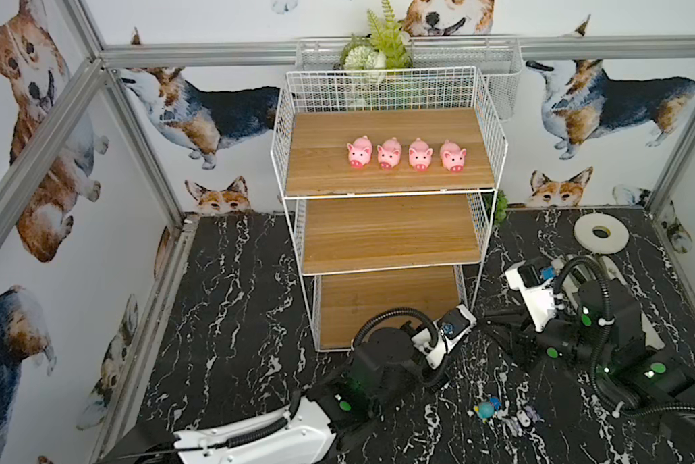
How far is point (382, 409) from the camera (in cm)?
64.5
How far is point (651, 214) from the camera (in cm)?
127.0
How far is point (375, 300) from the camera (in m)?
1.04
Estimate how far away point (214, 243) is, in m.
1.19
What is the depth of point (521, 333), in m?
0.66
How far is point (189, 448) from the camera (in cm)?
46.8
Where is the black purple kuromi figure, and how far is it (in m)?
(525, 417), 0.879 m
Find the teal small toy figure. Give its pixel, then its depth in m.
(485, 410), 0.899 m
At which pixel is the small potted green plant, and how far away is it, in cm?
(502, 201), 105.3 cm
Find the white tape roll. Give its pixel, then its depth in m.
(596, 231), 1.199 m
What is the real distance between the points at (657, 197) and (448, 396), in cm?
74.0
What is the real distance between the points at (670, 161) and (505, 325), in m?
0.74
